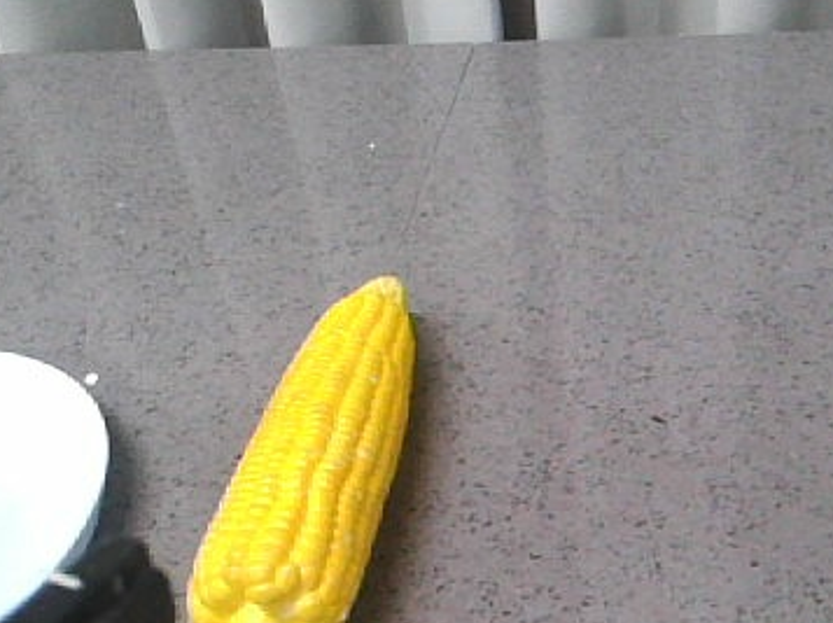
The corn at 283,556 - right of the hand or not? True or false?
False

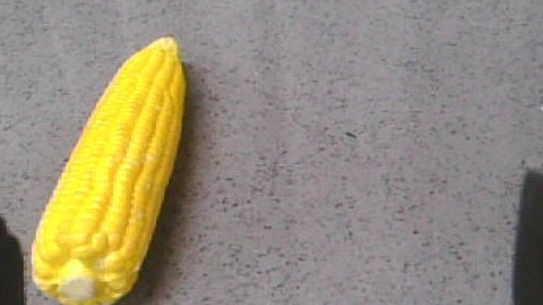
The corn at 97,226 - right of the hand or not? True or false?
False

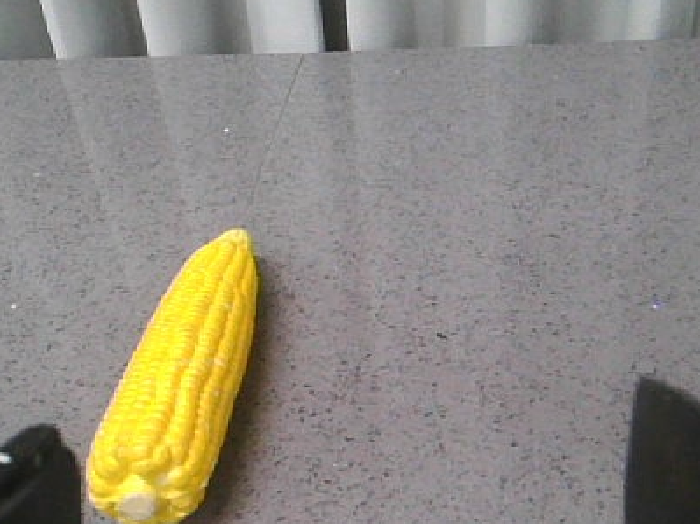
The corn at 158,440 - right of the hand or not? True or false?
False

